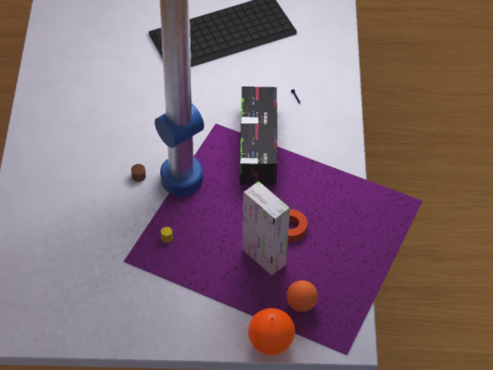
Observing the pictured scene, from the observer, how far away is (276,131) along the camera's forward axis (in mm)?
2300

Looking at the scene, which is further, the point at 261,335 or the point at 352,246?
the point at 352,246

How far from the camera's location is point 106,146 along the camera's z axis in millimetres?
2360

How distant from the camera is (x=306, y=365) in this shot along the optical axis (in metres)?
2.058

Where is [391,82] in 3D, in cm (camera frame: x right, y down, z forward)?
(43.1, -30.3, 343.6)

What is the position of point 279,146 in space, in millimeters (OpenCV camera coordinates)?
(67, -78, 2367)

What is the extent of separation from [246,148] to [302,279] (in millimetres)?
290

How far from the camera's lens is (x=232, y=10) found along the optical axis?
2.591m

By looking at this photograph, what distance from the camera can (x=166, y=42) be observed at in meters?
1.979

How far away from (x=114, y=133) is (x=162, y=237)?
29.4 cm

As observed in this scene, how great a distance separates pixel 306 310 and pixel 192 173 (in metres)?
0.372

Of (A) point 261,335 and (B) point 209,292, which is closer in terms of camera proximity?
(A) point 261,335

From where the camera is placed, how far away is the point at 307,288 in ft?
6.842

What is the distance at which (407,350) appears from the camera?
113.02 inches

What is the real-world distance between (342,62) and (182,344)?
0.778m

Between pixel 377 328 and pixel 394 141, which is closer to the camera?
pixel 377 328

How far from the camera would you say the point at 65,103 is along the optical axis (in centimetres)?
243.2
